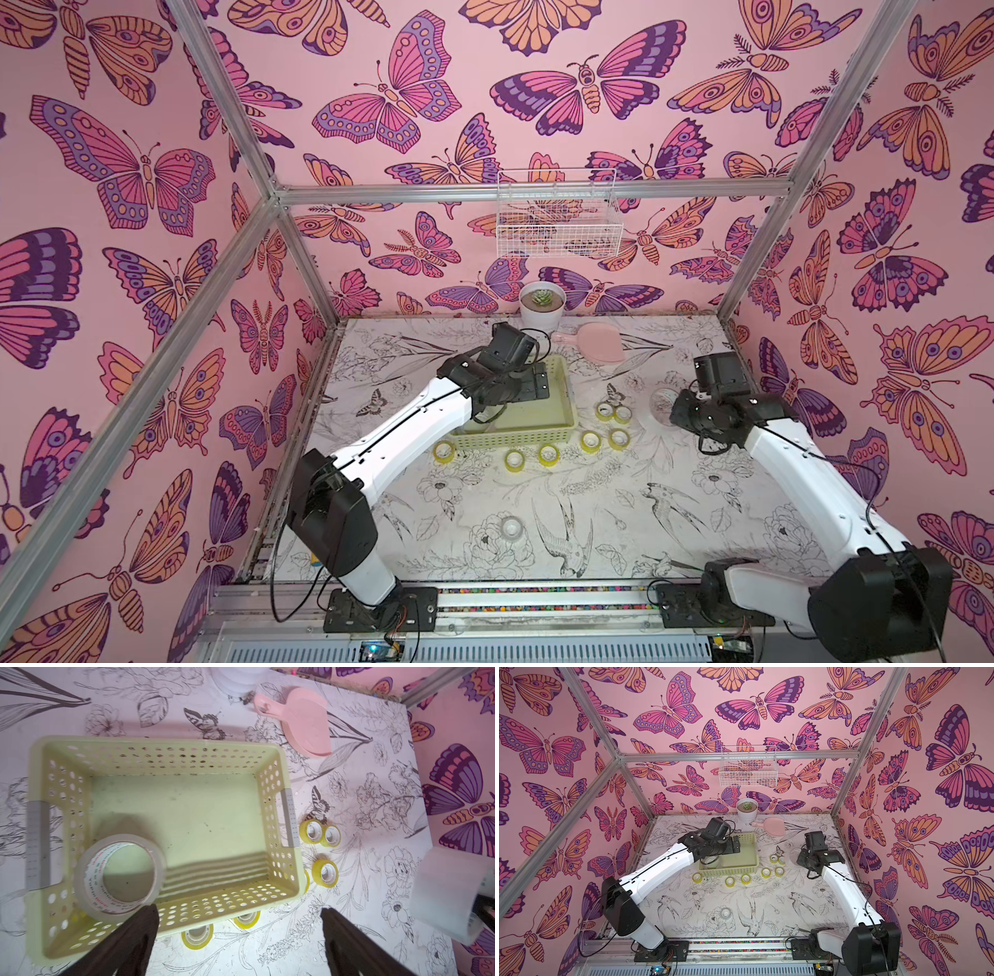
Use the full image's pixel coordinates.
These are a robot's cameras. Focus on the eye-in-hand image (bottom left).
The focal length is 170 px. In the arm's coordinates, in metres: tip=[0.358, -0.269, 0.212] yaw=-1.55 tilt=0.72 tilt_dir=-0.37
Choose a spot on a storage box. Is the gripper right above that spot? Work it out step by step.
Storage box: at (188, 758)
Going straight down, the gripper lands at: (201, 876)
Gap right in the picture ≈ -0.031 m
Gap up in the picture ≈ 0.163 m
Picture right, in the arm's axes = (cos(yaw), sin(yaw)) = (cos(-1.55), sin(-1.55)) = (0.021, -1.000)
Picture up, in the arm's axes = (-sin(yaw), cos(yaw)) = (1.000, 0.021)
Move = gap right * picture right + gap up * picture up = -0.031 * (0.021, -1.000) + 0.163 * (1.000, 0.021) = (0.162, 0.034) m
New position = tip + move = (0.358, -0.269) + (0.162, 0.034) = (0.520, -0.235) m
Length of the move = sqrt(0.162^2 + 0.034^2) = 0.166 m
Lined up (within 0.02 m)? 0.166 >= 0.02, so no
